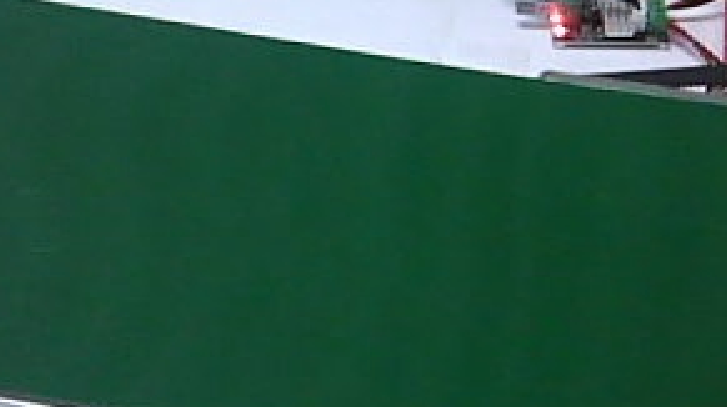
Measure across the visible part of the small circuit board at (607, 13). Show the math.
Real size ≈ 6.0 cm
Edges: (520, 13), (665, 13)
Size in the image = 665 − 520 = 145 px
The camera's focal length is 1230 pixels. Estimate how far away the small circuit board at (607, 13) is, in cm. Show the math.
Distance = focal length × real size ÷ size in the image = 1230 × 6.0 ÷ 145 = 50.9 cm
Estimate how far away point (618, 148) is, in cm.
36.6
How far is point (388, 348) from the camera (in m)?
0.31
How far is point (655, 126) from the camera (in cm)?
37.3
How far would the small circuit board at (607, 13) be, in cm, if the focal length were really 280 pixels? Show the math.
Distance = focal length × real size ÷ size in the image = 280 × 6.0 ÷ 145 = 11.6 cm
